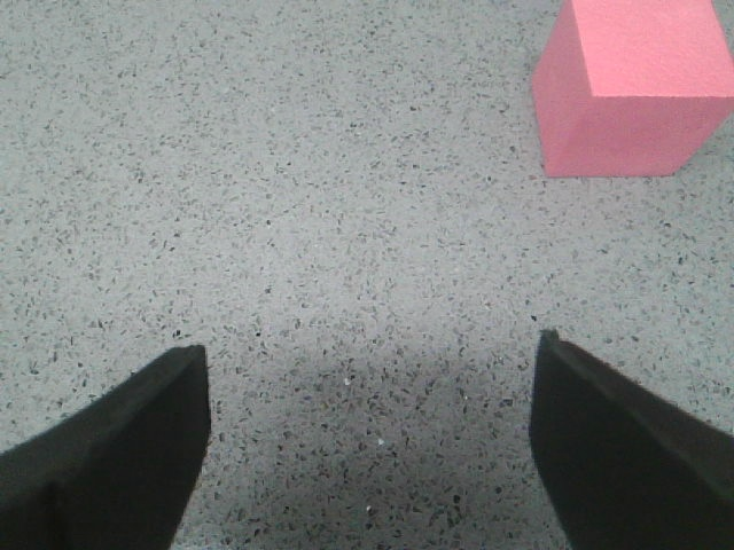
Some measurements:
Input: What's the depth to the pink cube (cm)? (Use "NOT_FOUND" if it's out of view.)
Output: 21.6 cm
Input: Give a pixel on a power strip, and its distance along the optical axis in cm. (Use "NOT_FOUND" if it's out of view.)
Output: NOT_FOUND
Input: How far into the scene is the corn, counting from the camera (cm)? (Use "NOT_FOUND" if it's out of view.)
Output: NOT_FOUND
